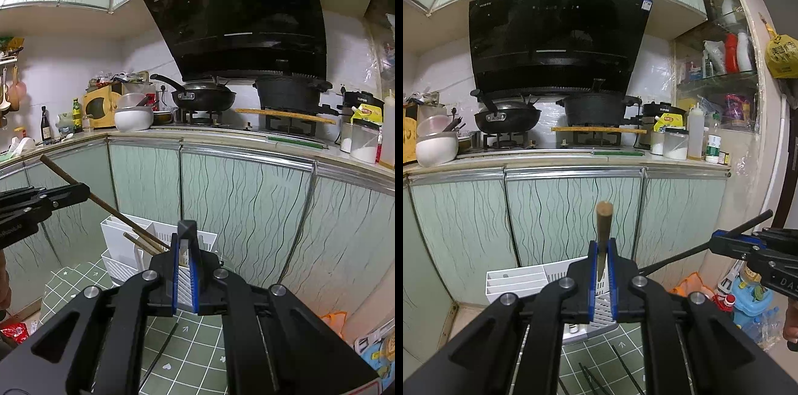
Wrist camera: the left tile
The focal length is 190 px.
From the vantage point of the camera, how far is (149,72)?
120.5cm

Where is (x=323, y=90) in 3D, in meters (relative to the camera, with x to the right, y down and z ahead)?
(0.503, -0.409, 0.516)

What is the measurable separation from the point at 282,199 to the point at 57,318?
57.2cm

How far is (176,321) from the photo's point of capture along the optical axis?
1.132 feet

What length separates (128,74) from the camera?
932mm

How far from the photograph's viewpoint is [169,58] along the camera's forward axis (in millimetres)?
1079

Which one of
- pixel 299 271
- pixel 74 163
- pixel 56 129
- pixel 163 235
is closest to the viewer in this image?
pixel 163 235

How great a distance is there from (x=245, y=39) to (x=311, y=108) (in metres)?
0.501

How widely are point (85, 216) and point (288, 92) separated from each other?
3.547 feet

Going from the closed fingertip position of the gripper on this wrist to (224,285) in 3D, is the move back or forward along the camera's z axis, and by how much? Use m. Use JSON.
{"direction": "back", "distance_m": 0.054}

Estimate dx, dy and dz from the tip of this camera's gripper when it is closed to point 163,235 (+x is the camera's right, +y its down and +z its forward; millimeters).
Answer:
(-62, 49, 260)

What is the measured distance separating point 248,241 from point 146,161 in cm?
51.0

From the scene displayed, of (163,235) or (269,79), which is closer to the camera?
(163,235)

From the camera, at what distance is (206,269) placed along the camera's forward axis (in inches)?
3.53

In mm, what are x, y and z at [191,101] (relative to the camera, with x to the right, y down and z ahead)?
(-20, -426, 752)

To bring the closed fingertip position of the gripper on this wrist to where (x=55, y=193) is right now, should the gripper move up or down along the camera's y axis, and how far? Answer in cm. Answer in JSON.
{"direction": "up", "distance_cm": 3.7}

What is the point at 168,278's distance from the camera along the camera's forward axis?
3.23 inches

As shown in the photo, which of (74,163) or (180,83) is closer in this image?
(74,163)

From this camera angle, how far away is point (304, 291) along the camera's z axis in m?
0.564

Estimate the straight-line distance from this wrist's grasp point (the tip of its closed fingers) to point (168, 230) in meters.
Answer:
0.257

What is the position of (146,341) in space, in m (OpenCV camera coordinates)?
(-0.096, 0.299, 0.291)

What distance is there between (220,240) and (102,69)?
1548 mm

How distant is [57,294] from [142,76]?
1.388 metres

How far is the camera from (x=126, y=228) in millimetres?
356

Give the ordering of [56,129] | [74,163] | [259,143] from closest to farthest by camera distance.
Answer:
[259,143]
[74,163]
[56,129]

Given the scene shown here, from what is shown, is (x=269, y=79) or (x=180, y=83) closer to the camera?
(x=269, y=79)

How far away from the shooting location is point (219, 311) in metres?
0.070
